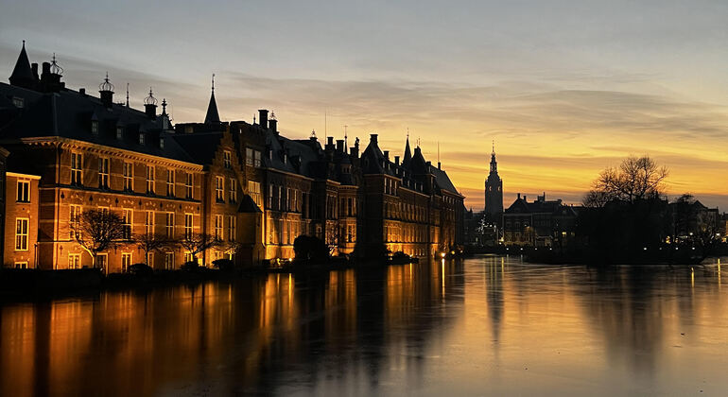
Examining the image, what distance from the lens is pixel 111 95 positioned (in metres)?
58.1

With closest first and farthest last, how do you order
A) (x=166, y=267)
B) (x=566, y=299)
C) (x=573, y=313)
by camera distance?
(x=573, y=313)
(x=566, y=299)
(x=166, y=267)

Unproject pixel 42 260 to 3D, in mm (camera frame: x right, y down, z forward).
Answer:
(-20464, 3937, 45875)

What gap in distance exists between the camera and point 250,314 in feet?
89.5

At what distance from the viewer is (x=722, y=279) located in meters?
55.1

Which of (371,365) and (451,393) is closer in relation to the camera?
(451,393)

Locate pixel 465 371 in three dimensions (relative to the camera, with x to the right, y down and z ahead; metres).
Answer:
(2.20, 3.75, 15.59)

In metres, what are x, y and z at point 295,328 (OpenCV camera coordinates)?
(-2.18, 4.14, 22.97)

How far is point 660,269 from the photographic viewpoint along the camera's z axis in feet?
235

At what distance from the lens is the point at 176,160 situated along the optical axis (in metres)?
58.6

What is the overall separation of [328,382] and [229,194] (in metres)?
53.5

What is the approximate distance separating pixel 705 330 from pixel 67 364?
18684mm

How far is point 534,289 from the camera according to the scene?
42.2 m

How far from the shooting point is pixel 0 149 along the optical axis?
4112 centimetres

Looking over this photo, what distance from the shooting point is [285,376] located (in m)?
14.9

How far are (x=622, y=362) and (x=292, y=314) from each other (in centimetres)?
1376

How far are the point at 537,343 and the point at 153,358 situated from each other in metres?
10.2

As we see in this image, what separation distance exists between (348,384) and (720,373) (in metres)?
8.10

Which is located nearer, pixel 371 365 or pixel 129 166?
pixel 371 365

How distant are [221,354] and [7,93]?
141 feet

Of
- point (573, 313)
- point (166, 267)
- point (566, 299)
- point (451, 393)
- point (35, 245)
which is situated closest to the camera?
point (451, 393)

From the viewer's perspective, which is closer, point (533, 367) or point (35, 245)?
point (533, 367)

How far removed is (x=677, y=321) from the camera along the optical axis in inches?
984
